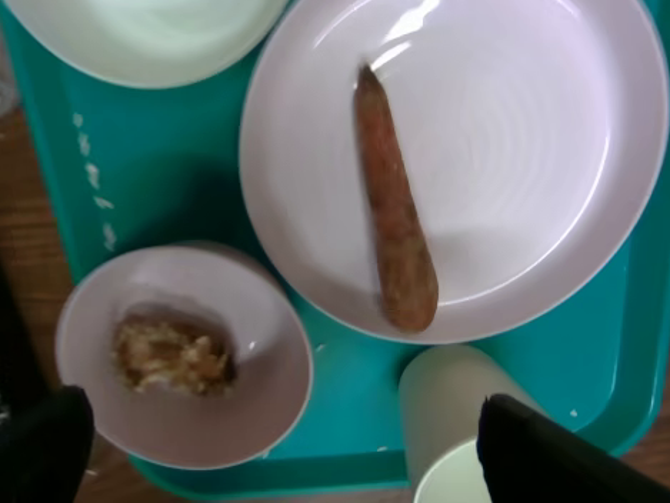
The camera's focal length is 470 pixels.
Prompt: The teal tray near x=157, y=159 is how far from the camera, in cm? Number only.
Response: 23.4

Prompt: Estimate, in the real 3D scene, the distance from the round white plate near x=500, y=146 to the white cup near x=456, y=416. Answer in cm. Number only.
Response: 12.6

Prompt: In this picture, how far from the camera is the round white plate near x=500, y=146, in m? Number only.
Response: 0.220

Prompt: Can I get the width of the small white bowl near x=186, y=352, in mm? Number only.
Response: 119

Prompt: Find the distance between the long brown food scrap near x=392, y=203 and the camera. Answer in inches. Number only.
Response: 8.5

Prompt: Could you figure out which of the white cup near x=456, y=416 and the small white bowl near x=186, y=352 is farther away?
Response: small white bowl

